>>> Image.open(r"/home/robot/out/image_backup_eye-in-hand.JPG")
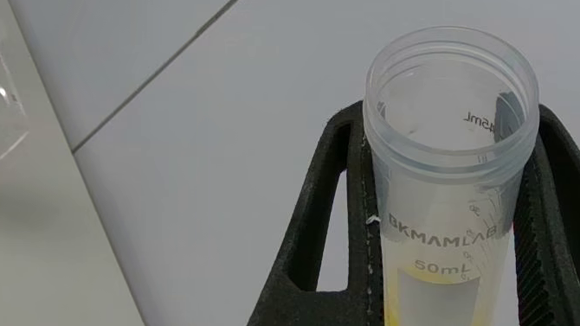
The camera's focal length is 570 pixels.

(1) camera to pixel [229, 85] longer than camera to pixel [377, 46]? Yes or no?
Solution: Yes
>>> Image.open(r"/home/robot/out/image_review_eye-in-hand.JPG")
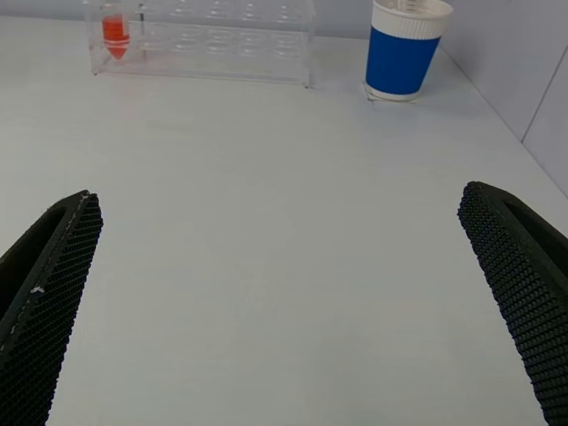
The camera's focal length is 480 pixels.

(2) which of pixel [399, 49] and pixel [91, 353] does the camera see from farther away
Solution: Pixel [399, 49]
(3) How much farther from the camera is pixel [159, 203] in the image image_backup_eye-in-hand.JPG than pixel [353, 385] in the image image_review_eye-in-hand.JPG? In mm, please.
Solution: 234 millimetres
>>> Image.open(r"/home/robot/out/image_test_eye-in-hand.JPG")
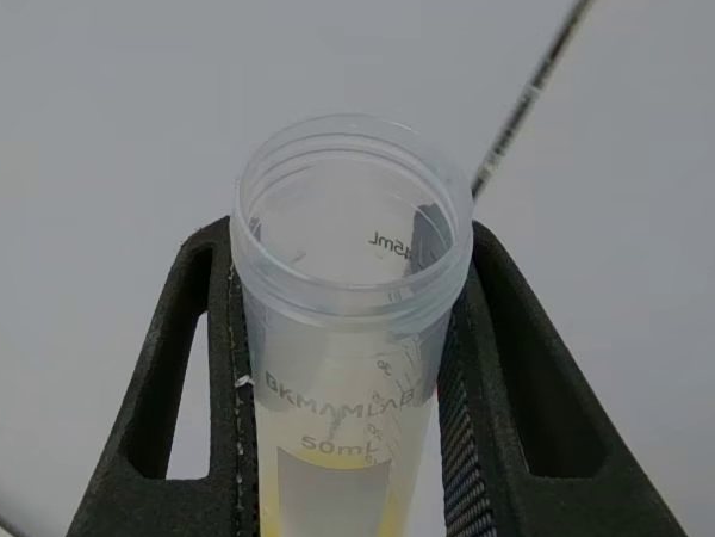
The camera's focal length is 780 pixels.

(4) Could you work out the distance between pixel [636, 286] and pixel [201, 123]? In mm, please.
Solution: Approx. 194 millimetres
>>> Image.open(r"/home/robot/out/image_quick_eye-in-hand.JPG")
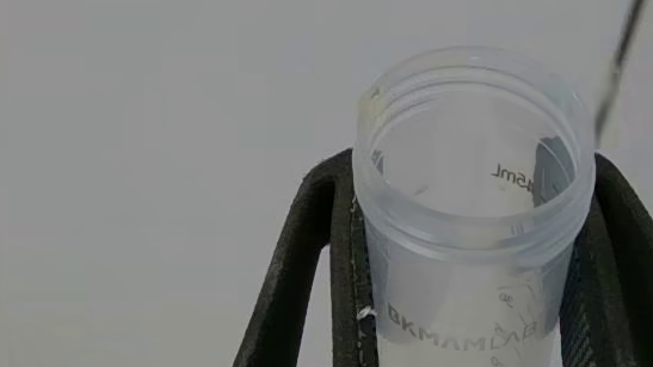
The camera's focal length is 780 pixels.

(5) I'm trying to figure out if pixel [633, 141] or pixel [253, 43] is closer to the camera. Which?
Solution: Pixel [633, 141]
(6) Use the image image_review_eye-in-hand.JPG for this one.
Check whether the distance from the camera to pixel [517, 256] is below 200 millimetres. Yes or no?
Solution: Yes
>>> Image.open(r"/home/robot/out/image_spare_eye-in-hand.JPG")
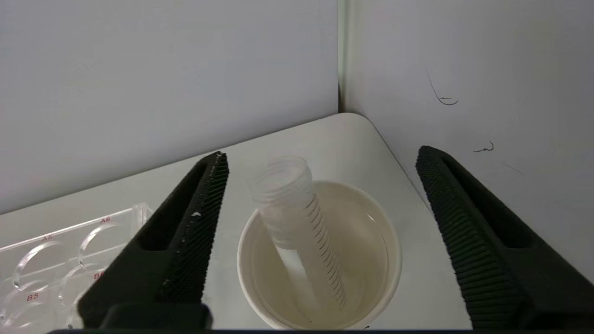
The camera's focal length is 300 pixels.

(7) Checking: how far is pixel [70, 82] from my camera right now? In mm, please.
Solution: Approx. 233 millimetres
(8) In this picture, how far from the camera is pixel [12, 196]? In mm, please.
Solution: Approx. 296 millimetres
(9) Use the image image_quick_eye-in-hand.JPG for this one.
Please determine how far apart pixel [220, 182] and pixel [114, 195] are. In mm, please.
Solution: Approx. 69 millimetres
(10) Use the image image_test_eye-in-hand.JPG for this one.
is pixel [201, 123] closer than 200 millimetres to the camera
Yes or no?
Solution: No
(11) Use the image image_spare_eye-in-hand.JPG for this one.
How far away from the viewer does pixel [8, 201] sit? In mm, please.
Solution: Approx. 298 millimetres
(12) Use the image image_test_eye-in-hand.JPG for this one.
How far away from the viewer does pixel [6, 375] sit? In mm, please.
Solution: Approx. 442 millimetres
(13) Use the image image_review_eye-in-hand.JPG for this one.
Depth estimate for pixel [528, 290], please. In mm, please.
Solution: Approx. 99 millimetres
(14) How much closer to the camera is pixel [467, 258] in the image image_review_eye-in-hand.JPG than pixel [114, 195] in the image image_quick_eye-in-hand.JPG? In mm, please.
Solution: 111 millimetres
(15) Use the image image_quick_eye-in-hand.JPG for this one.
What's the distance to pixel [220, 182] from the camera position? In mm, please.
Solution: Approx. 410 millimetres
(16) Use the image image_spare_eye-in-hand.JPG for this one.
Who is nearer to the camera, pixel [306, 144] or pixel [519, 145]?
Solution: Pixel [519, 145]
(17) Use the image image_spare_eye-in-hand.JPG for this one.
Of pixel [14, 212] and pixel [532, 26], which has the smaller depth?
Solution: Pixel [532, 26]
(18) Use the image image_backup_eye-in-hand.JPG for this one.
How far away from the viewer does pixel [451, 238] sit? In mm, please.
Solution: Approx. 148 millimetres
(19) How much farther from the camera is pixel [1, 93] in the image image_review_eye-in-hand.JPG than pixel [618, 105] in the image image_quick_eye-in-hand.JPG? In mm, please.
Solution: 129 millimetres
